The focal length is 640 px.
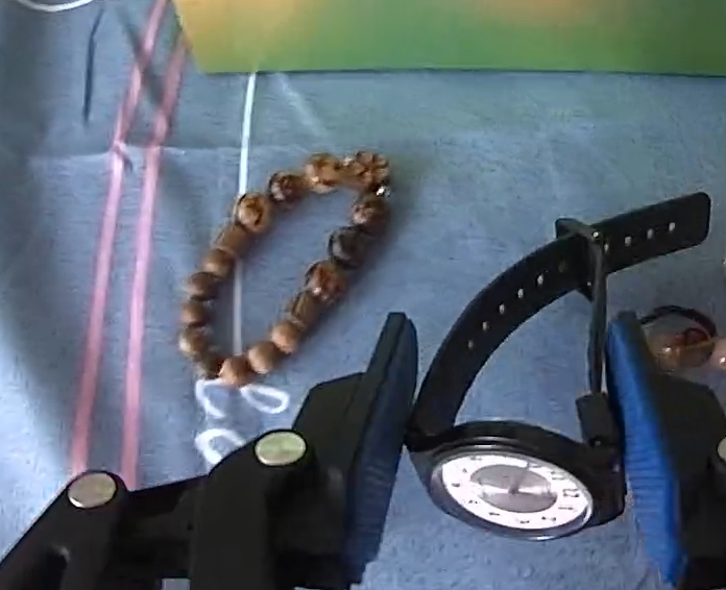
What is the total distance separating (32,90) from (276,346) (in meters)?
0.153

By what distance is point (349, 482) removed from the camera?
8.0 cm

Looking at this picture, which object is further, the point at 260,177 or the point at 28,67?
the point at 28,67

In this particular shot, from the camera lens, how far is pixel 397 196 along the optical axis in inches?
7.32

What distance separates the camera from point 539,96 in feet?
0.639

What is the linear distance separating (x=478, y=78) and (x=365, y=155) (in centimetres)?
5.1

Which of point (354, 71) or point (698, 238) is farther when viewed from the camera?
point (354, 71)

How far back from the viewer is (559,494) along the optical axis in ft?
0.325

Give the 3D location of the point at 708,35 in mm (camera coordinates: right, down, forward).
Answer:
(109, -81, 171)

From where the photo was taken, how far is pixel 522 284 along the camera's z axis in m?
0.126

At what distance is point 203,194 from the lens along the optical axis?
0.637ft

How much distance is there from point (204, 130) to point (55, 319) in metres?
0.079

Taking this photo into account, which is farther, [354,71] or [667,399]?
[354,71]

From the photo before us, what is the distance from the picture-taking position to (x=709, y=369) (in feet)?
0.496

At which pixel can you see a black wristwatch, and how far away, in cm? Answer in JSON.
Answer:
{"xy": [525, 475], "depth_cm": 9.8}

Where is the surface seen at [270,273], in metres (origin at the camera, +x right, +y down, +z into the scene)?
(-0.026, -0.005, 0.180)

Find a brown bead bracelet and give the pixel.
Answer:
[290, 277]

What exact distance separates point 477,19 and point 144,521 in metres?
0.164

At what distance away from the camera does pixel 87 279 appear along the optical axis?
18.6 cm
